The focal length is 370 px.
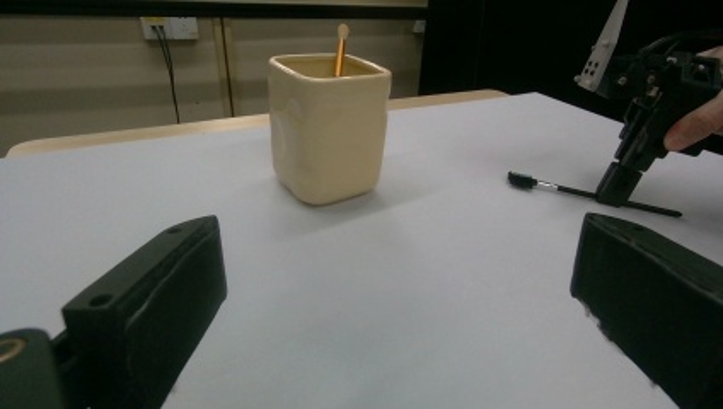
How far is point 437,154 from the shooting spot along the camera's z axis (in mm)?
434

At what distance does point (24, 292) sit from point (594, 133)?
0.641 metres

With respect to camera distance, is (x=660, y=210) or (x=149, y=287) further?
(x=660, y=210)

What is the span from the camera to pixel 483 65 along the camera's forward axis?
1506 mm

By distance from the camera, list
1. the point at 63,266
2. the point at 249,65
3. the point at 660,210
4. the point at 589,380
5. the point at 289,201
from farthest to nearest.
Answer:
the point at 249,65 → the point at 660,210 → the point at 289,201 → the point at 63,266 → the point at 589,380

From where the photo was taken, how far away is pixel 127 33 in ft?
3.898

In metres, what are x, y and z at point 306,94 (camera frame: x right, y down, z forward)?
(-0.040, -0.078, 0.263)

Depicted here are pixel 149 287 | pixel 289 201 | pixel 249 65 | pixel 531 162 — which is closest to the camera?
pixel 149 287

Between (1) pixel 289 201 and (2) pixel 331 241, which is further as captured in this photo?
(1) pixel 289 201

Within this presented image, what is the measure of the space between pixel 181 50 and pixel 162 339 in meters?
1.489

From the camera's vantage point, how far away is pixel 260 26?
1420 millimetres

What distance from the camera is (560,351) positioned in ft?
0.703

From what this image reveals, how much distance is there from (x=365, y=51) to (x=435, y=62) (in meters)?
0.400

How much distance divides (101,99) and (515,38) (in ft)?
4.807

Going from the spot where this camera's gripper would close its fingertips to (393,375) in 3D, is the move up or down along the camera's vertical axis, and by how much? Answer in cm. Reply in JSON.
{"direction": "down", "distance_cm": 8.3}

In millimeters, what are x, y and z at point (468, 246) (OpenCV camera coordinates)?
(83, 33, 292)

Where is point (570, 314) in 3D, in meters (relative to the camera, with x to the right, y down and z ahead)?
(0.135, 0.072, 0.239)

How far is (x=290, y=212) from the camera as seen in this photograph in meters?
0.314

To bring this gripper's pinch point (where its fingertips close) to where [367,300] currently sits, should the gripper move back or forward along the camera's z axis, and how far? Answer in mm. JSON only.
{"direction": "forward", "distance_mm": 123}

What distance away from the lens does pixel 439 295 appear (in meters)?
0.245

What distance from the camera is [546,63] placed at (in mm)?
1266

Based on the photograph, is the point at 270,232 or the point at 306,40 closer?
the point at 270,232

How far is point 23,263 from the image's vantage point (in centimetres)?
24.3

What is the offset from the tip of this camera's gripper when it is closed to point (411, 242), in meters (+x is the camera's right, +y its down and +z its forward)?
(0.029, 0.023, 0.177)

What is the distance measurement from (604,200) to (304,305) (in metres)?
0.308

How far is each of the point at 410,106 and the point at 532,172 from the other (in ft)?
0.925

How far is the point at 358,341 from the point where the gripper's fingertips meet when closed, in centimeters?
12.0
